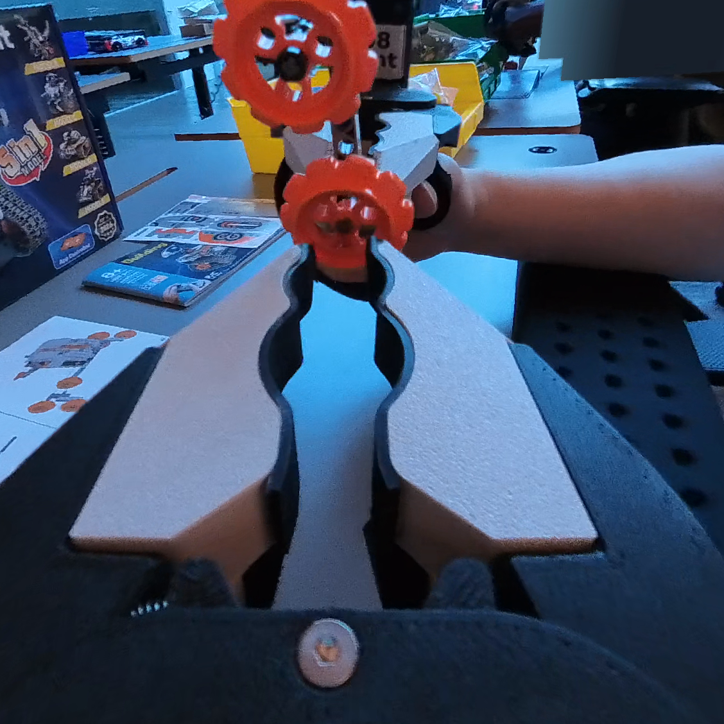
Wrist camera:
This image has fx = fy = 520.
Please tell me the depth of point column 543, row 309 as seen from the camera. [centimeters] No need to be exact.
33 centimetres.
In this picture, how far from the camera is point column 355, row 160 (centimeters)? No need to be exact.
Maybe 13 centimetres.
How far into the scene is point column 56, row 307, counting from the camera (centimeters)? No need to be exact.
The camera is 43 centimetres from point column 56, row 307.
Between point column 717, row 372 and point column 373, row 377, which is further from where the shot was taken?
Point column 717, row 372.
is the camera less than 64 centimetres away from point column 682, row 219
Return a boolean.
true
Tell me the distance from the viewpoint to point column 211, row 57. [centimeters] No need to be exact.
The camera is 279 centimetres from point column 211, row 57.
